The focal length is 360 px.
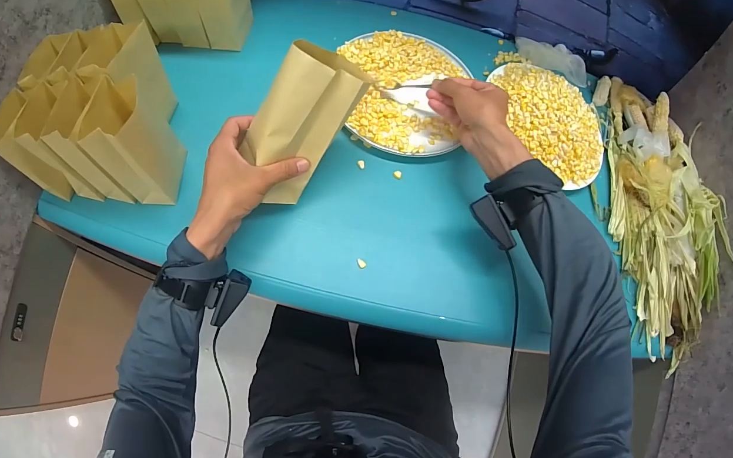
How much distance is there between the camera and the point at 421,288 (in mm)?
458

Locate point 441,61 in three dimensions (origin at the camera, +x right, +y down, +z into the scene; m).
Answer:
(0.135, -0.283, 0.562)

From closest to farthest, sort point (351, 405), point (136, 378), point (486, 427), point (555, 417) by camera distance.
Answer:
1. point (555, 417)
2. point (136, 378)
3. point (351, 405)
4. point (486, 427)

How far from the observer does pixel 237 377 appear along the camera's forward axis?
105.3 centimetres

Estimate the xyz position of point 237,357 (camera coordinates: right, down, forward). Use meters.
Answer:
(-0.397, 0.415, 1.045)

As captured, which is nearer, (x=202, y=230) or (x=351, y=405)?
(x=202, y=230)

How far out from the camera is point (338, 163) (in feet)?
1.634

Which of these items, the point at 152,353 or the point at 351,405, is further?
the point at 351,405

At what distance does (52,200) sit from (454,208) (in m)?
0.635

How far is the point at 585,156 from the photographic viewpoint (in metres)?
0.508

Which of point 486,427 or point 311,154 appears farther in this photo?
point 486,427

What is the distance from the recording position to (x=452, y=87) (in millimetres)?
444

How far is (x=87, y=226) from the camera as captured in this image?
1.453ft

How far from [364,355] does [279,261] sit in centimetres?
33.4

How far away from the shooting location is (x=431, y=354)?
2.208 ft

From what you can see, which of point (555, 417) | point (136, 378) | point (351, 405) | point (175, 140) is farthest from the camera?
point (351, 405)

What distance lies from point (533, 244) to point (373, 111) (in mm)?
289

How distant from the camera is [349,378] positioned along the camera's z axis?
1.881ft

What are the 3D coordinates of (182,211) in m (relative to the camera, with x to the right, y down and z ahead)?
(-0.251, -0.022, 0.450)

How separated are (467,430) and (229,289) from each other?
110.7 centimetres

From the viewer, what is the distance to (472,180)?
52.3 centimetres

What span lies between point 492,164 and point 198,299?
1.220ft

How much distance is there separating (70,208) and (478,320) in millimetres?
635
